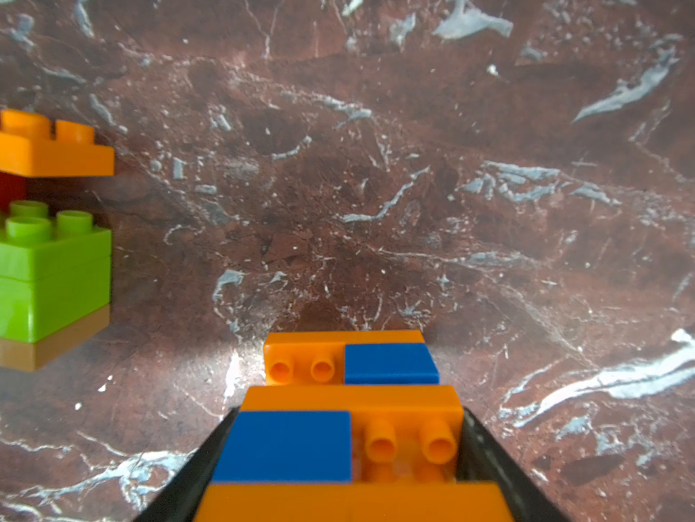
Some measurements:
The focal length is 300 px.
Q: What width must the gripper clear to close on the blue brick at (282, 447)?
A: 1.7 cm
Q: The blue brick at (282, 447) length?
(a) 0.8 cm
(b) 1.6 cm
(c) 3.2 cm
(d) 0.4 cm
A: (c)
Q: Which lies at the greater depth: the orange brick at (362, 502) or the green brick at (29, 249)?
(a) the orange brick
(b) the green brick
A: (b)
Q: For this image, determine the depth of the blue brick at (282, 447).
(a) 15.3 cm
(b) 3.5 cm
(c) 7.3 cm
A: (c)
